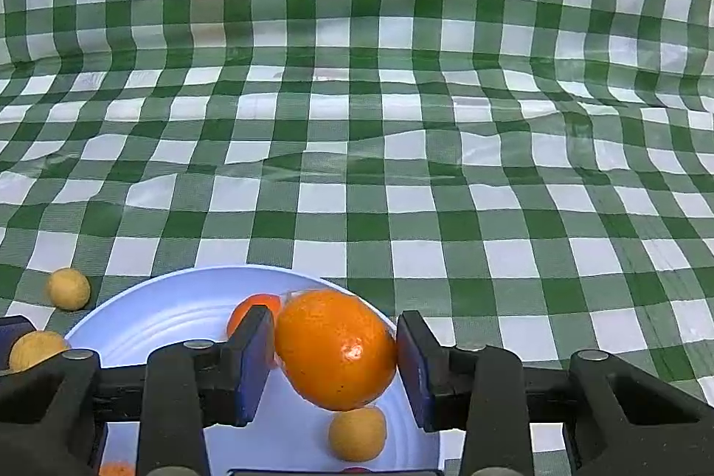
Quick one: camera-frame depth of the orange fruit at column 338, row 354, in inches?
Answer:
5.1 in
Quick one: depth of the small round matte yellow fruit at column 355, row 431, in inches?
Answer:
9.1 in
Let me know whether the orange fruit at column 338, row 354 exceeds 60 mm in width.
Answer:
no
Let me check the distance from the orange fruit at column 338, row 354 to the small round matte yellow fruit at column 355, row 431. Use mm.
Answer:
121 mm
